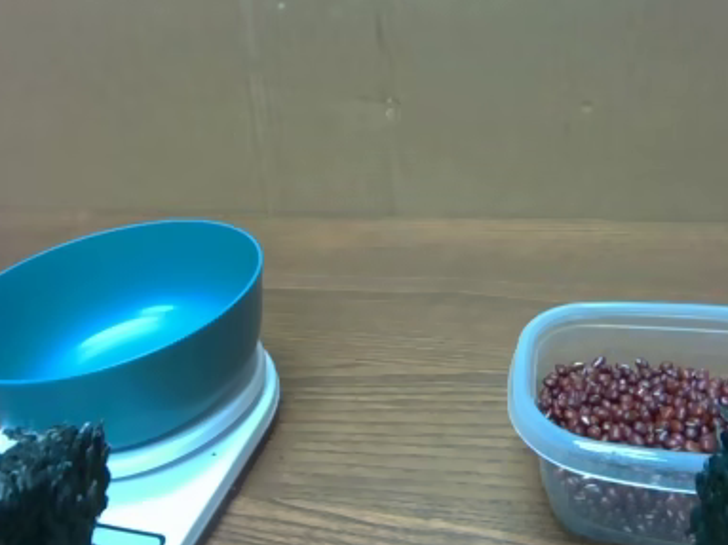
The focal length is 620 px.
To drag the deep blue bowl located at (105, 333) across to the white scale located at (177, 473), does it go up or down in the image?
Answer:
down
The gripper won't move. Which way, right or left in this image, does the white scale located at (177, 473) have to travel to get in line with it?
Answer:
right
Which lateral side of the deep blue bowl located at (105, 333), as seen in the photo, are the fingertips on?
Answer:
right
